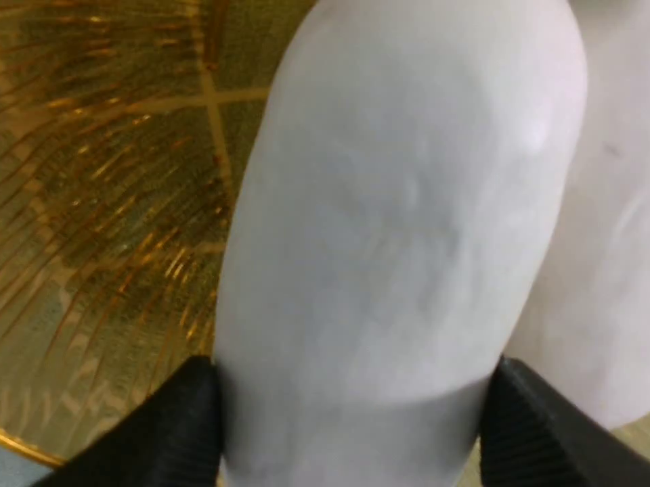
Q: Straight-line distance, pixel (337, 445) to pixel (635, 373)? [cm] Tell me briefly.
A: Straight-line distance, pixel (337, 445) to pixel (635, 373): 7.6 cm.
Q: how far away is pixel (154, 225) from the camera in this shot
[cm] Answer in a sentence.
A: In camera coordinates, pixel (154, 225) has a depth of 16.1 cm.
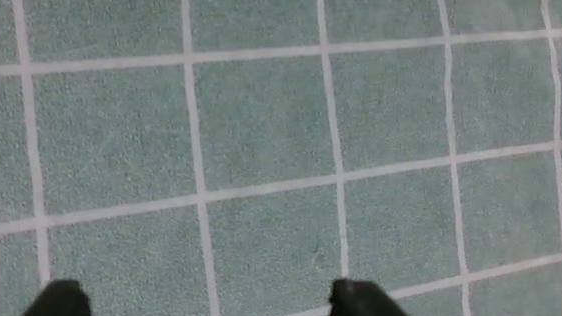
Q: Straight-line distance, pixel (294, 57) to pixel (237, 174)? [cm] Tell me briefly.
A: Straight-line distance, pixel (294, 57) to pixel (237, 174): 4.0 cm.
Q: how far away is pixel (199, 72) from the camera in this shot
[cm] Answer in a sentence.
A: In camera coordinates, pixel (199, 72) has a depth of 25.1 cm.
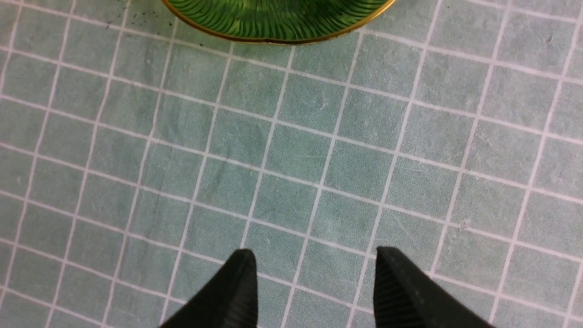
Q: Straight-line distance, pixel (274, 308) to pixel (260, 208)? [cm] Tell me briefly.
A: Straight-line distance, pixel (274, 308) to pixel (260, 208): 7.9 cm.
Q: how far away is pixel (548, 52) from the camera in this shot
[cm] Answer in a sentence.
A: In camera coordinates, pixel (548, 52) has a depth of 29.9 cm.
